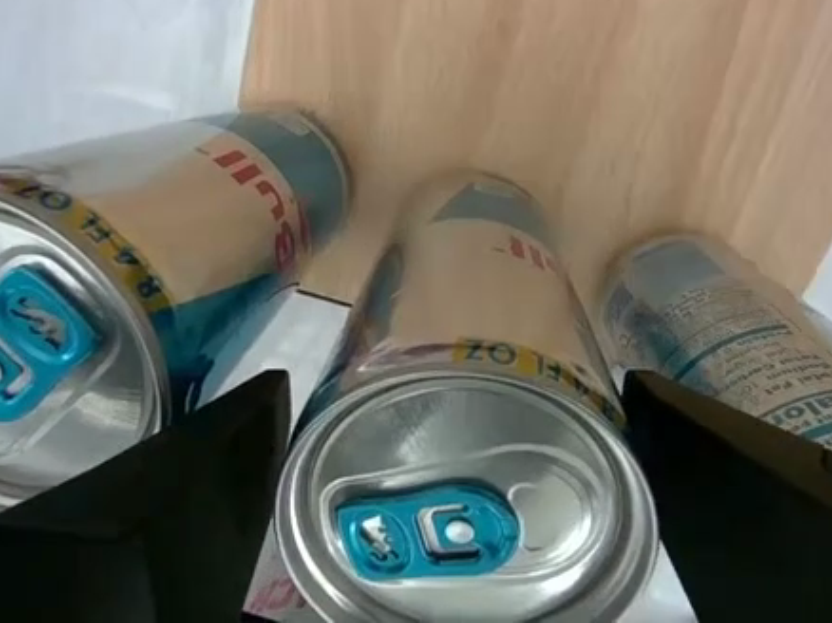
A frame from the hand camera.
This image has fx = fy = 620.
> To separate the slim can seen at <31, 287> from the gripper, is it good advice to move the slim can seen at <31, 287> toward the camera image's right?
no
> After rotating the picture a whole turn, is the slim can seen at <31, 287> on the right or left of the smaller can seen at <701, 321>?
left
